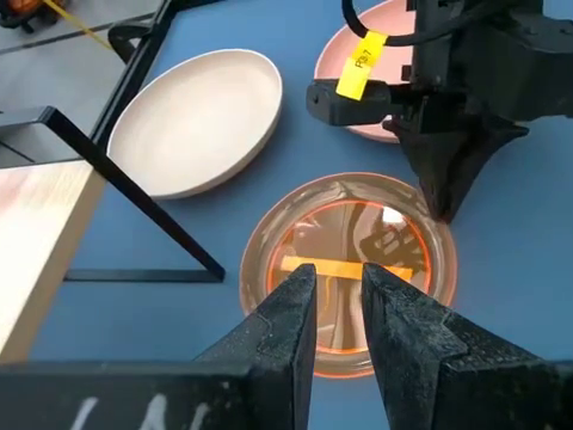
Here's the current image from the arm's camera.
Is the robot's gripper left of the pink plate at pixel <384, 18> in this frame? Return JSON.
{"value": true}

Looking at this image, would you say the cream plate at pixel <193, 127> sits more than 0.2 metres from the gripper's fingertips in a direct line? Return JSON.
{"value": true}

If the cream plate at pixel <193, 127> were slid to the pink plate at pixel <384, 18>, which way would it move in the image, down or up? Return JSON.
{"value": "up"}

